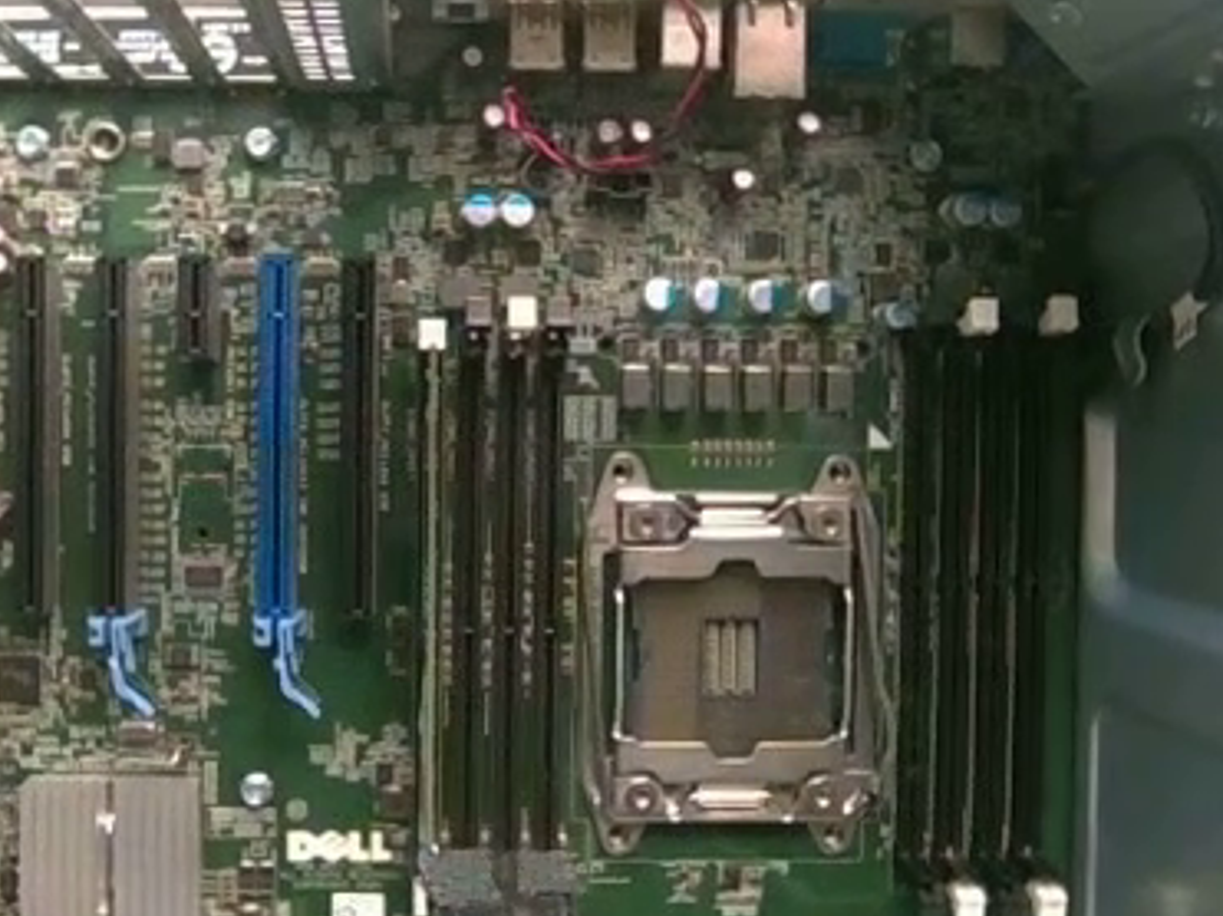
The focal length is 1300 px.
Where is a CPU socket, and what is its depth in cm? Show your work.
Pixel: (726, 713)
Edge pixels: (731, 492), (731, 822)
Apparent size = 822 - 492 = 330 px
True size ≈ 8.6 cm
Depth = focal length × true size / apparent size = 1300 × 8.6 / 330 = 33.9 cm
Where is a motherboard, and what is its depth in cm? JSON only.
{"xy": [367, 492], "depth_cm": 33.3}
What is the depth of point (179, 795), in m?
0.334
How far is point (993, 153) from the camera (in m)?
0.341
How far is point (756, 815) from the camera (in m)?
0.336
